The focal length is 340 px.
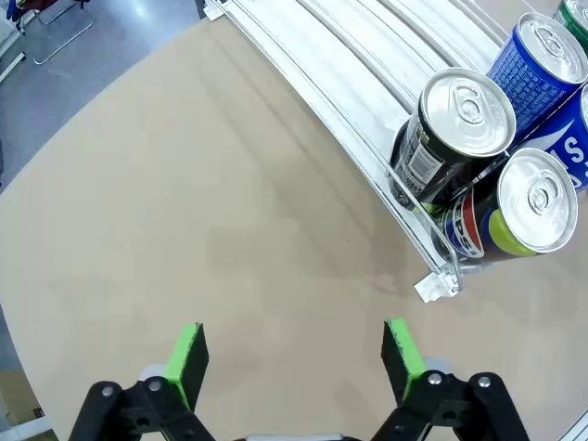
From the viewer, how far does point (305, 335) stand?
253 millimetres

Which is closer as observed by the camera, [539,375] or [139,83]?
[539,375]

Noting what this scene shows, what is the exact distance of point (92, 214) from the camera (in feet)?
0.972

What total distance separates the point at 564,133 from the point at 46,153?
49.0 cm

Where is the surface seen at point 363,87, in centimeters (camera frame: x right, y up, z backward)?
(6.2, 11.9, -28.0)

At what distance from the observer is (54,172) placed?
31.5 centimetres

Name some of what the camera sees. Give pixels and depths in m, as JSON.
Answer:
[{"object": "black cans", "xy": [455, 138], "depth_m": 0.142}]

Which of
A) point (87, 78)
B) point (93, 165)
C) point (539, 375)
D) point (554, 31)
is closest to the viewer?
point (554, 31)

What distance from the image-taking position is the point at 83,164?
0.310 meters

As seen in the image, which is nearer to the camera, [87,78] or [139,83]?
[139,83]

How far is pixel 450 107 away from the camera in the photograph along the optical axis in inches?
5.68

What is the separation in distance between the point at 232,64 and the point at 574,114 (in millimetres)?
296

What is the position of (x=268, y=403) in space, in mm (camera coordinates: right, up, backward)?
(-21, -150, -245)

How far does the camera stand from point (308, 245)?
26.5 centimetres

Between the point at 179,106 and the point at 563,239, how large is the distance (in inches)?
12.92

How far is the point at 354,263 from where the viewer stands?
25.8 centimetres

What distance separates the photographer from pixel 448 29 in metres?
0.284

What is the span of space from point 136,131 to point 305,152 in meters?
0.176
